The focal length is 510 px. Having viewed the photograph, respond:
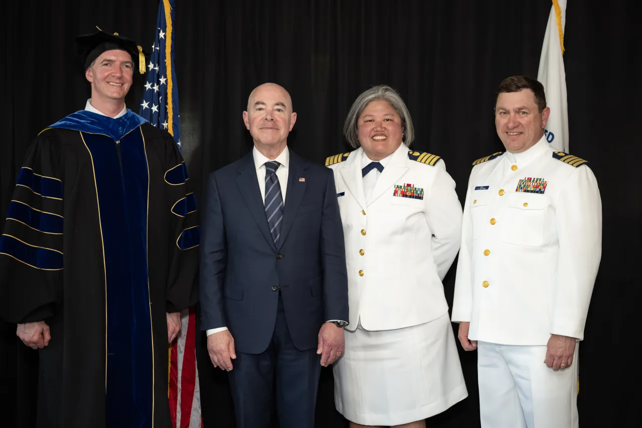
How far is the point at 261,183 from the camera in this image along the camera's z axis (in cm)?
250

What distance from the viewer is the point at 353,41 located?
11.4 feet

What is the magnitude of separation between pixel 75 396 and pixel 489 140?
2.85 m

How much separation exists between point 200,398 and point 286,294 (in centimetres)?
158

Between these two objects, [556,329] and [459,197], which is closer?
[556,329]

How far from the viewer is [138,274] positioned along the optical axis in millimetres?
2492

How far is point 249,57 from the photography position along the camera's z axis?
3.44 metres

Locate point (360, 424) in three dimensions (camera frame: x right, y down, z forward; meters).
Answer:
(0.21, 1.12, 2.73)

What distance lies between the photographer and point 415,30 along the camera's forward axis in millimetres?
3461

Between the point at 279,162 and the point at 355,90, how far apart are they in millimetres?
1208

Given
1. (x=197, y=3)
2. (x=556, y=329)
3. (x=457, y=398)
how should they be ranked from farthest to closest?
(x=197, y=3) > (x=457, y=398) > (x=556, y=329)

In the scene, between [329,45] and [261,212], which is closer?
[261,212]

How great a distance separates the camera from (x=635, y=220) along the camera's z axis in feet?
11.2

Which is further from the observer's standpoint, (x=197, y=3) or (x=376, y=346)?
(x=197, y=3)

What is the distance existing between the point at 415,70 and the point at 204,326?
7.21ft

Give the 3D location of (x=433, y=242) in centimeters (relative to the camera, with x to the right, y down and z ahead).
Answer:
(61, 15, 278)

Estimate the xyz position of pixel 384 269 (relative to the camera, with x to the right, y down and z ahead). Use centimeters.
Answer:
(32, 28, 260)

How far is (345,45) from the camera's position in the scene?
3471mm

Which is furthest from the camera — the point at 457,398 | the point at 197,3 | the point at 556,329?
the point at 197,3

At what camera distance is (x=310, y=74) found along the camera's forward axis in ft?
11.3

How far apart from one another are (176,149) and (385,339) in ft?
4.85

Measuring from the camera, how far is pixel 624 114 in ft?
11.2

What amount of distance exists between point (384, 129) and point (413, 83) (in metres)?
0.92
